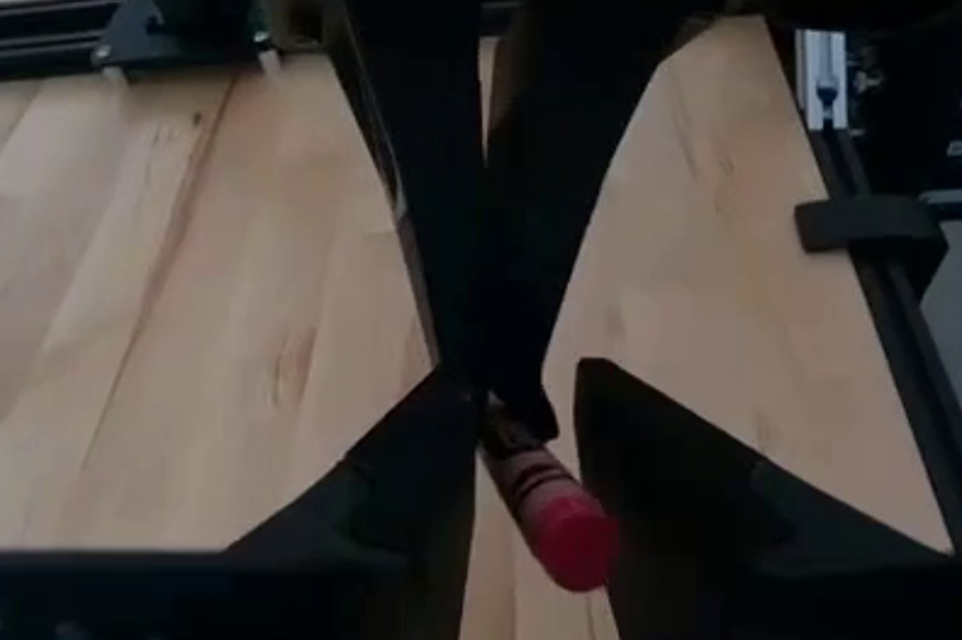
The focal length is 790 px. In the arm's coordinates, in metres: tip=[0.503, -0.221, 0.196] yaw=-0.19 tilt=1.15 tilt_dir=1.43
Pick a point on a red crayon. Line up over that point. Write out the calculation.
Red crayon: pixel (568, 526)
Spot straight below the gripper: (542, 406)
Offset right in the image ≈ 0.001 m
Offset up in the image ≈ -0.028 m
Image right, in the arm's axes = (cos(yaw), sin(yaw)) = (cos(-0.19), sin(-0.19)) = (0.982, -0.189)
Image up, in the arm's axes = (-sin(yaw), cos(yaw)) = (0.189, 0.982)
Move = offset right * image right + offset up * image up = 0.001 * (0.982, -0.189) + (-0.028) * (0.189, 0.982) = (-0.004, -0.028) m
Goal = tip + move = (0.503, -0.221) + (-0.004, -0.028) = (0.499, -0.249) m
Length of the move = sqrt((-0.004)^2 + (-0.028)^2) = 0.028 m
Lined up before moving (within 0.02 m)? 0.028 >= 0.02, so no
